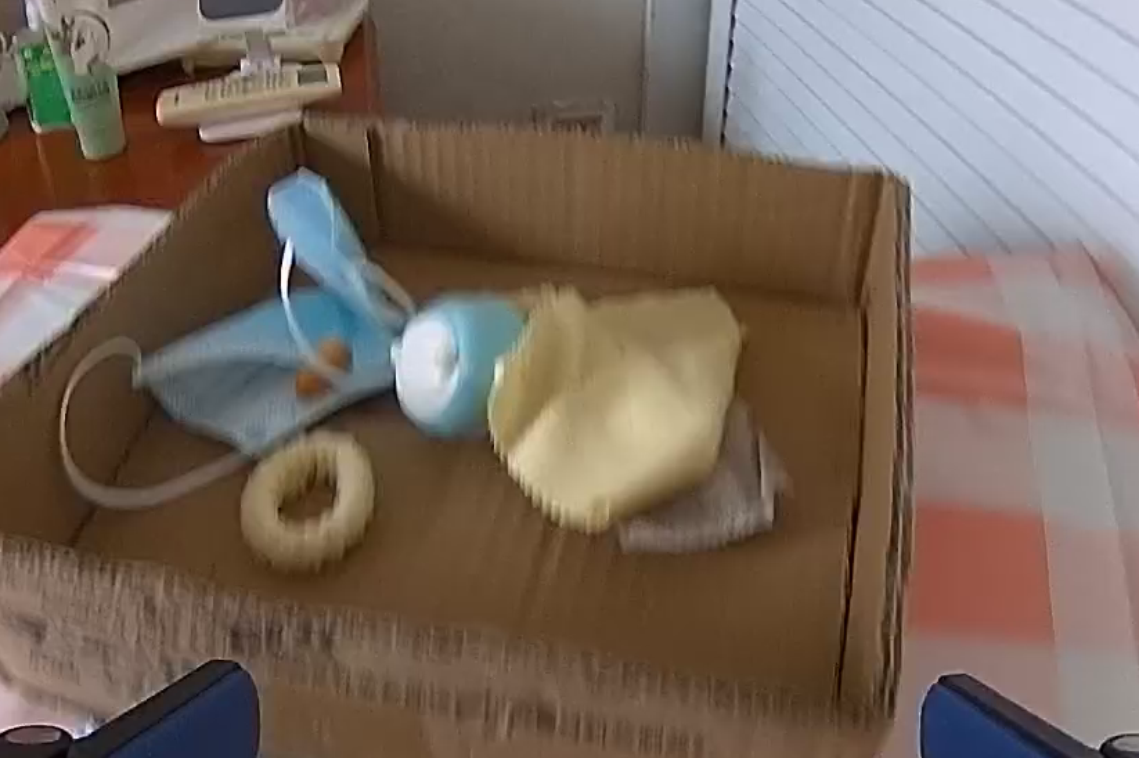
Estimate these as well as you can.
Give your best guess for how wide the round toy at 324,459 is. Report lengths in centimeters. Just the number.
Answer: 4.3
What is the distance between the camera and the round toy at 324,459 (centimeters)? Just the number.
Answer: 30.9
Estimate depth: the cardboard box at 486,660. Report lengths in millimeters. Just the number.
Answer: 196
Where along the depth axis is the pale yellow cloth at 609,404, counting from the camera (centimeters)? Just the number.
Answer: 31.0
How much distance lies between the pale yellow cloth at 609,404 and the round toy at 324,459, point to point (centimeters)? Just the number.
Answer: 8.9
